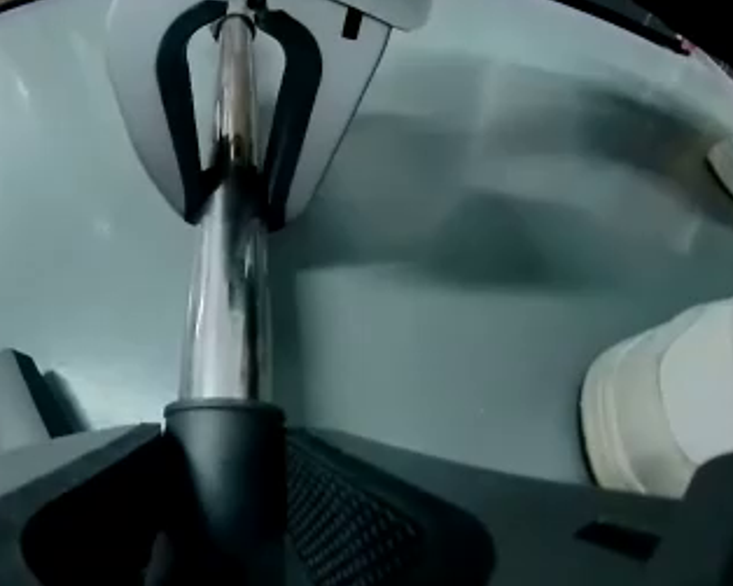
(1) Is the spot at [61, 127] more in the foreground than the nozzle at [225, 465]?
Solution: No
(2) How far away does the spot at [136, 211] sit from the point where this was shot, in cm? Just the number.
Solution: 18.4
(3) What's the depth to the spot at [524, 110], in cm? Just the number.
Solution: 33.0
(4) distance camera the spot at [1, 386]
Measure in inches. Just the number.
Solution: 3.4
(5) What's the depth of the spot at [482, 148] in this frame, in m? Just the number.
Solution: 0.280
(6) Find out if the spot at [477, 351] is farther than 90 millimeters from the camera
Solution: Yes
